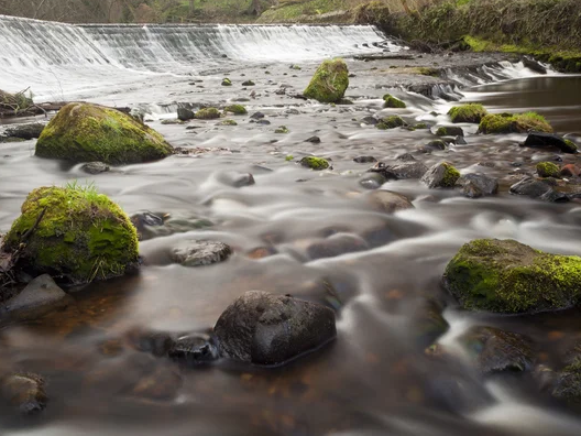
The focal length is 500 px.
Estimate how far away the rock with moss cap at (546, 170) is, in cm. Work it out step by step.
Opposite edges: (535, 169), (560, 169)
True size ≈ 29.4 cm
Size in the image = 560 − 535 = 25 px
Distance from the camera = focal length × true size ÷ size in the image = 500 × 29.4 ÷ 25 = 588.0 cm
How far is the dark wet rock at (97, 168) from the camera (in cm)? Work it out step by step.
Opposite edges: (80, 168), (110, 168)
True size ≈ 39.8 cm
Size in the image = 110 − 80 = 30 px
Distance from the camera = focal length × true size ÷ size in the image = 500 × 39.8 ÷ 30 = 663.3 cm
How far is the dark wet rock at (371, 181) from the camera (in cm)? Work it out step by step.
Opposite edges: (359, 180), (387, 180)
True size ≈ 33.9 cm
Size in the image = 387 − 359 = 28 px
Distance from the camera = focal length × true size ÷ size in the image = 500 × 33.9 ÷ 28 = 605.4 cm
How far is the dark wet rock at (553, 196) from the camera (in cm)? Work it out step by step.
Opposite edges: (540, 195), (570, 198)
True size ≈ 31.2 cm
Size in the image = √((570 − 540)² + (198 − 195)²) = 30 px
Distance from the camera = focal length × true size ÷ size in the image = 500 × 31.2 ÷ 30 = 520.0 cm
